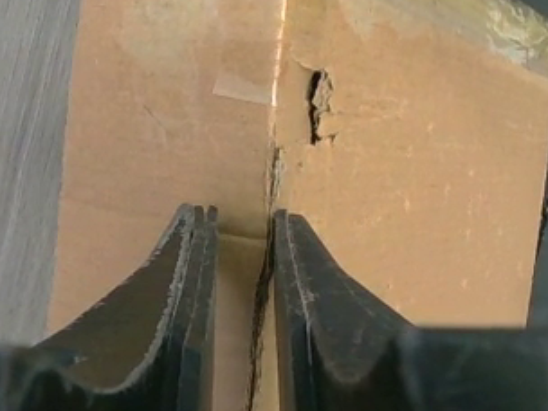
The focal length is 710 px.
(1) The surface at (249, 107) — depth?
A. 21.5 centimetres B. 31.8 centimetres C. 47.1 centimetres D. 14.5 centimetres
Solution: D.
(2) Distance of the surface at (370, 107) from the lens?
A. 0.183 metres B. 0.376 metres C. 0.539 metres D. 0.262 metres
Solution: A.
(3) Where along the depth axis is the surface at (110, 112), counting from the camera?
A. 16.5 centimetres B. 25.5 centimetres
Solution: A.
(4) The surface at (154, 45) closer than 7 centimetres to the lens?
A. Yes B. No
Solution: B.
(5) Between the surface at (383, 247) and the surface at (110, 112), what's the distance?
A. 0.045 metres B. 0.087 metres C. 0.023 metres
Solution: B.
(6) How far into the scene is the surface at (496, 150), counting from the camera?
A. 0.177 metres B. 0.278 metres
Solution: B.
